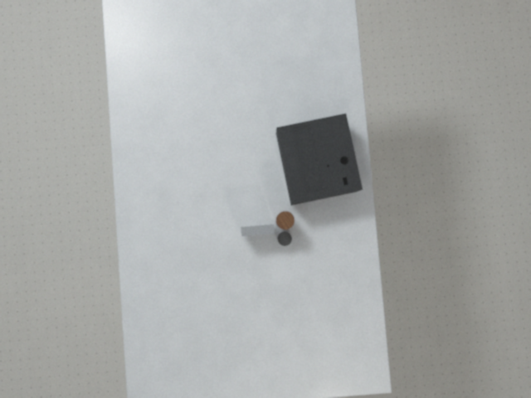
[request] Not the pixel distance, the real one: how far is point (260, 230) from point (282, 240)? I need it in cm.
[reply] 6 centimetres
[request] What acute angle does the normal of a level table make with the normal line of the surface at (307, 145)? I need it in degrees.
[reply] 0°
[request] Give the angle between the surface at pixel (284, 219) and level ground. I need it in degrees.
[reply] 0°
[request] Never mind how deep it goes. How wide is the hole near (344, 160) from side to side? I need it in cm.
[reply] 2 centimetres
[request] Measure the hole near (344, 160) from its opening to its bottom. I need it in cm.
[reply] 2 centimetres
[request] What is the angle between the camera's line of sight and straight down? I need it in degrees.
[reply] 3°
